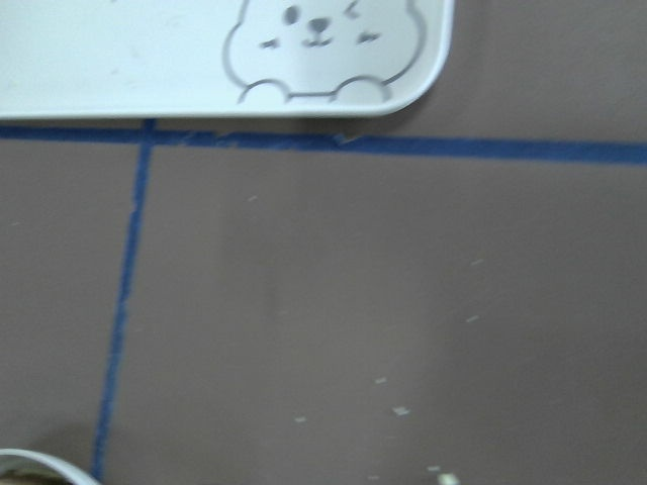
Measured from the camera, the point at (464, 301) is 0.23 meters away.
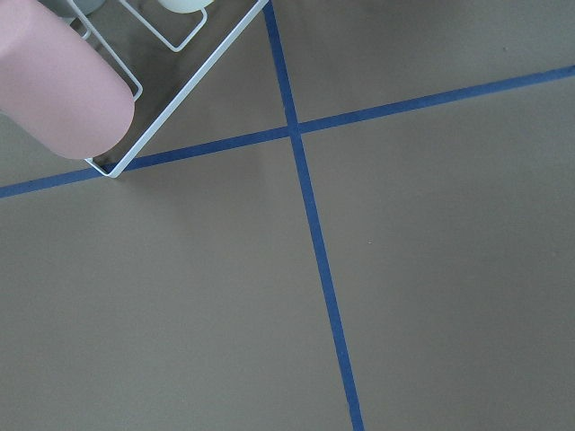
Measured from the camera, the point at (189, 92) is 0.38 meters away.
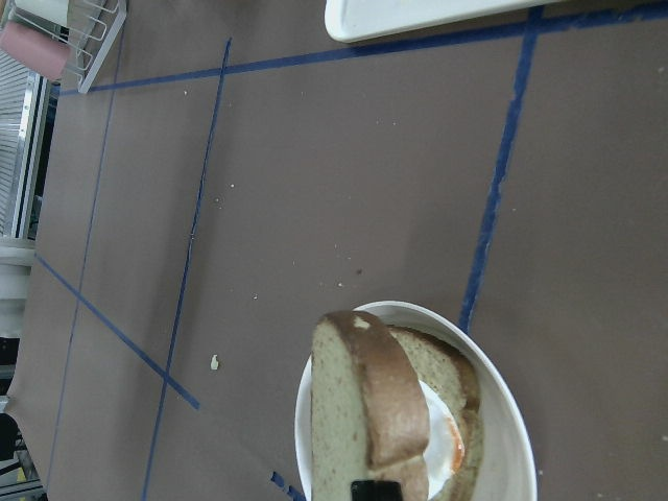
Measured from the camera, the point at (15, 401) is 1.22 meters away.
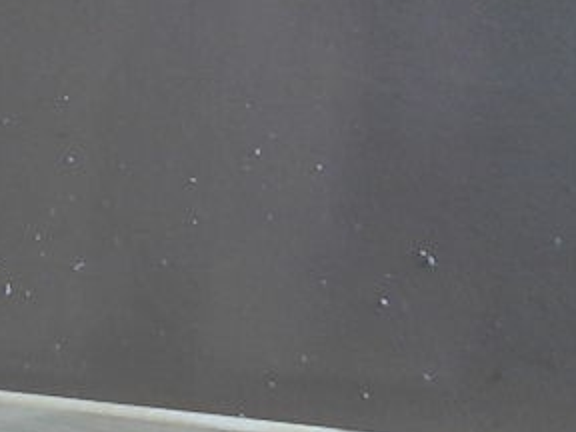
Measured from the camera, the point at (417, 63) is 0.23 meters away.
